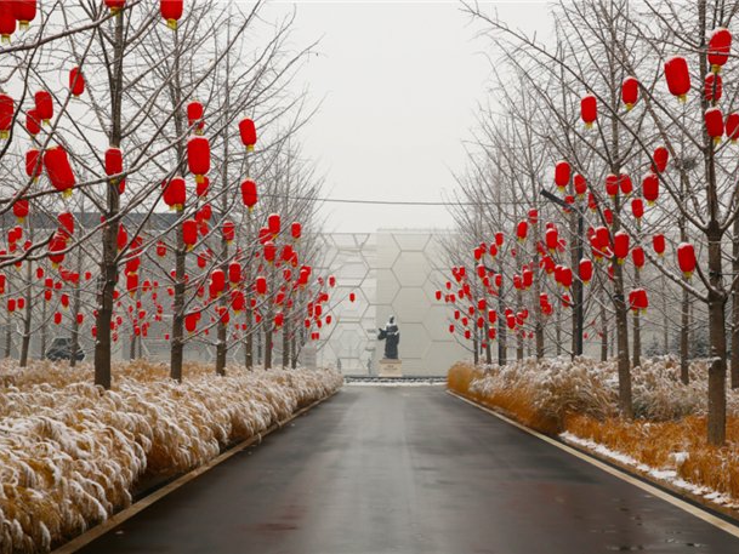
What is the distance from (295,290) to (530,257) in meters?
6.90

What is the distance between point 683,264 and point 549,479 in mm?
2825

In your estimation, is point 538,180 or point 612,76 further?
point 538,180

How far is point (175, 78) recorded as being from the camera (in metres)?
12.5

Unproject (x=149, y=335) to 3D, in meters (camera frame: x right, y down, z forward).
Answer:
(-12.82, 3.40, 49.32)

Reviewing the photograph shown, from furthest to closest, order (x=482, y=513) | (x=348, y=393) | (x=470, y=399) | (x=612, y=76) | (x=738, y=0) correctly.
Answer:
(x=348, y=393)
(x=470, y=399)
(x=612, y=76)
(x=738, y=0)
(x=482, y=513)

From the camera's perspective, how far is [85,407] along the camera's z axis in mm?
8599

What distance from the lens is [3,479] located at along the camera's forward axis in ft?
18.5

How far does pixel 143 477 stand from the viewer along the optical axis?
8.93 metres

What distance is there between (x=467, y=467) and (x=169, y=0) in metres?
6.86

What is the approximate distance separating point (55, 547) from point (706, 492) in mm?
5954

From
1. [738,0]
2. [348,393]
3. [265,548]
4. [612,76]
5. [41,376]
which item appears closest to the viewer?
[265,548]

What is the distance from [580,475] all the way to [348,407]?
13.7 m

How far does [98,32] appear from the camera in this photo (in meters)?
9.89

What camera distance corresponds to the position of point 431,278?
57390mm

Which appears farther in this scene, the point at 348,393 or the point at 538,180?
the point at 348,393

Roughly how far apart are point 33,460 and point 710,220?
762 centimetres

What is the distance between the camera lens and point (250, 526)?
6.92 meters

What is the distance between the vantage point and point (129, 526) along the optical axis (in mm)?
6872

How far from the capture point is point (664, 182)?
9.23 meters

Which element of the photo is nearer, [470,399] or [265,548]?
[265,548]

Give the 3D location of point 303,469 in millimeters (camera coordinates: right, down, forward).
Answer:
(-810, 2388, 10433)

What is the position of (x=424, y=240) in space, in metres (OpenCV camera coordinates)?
(3.83, -2.55, 59.02)
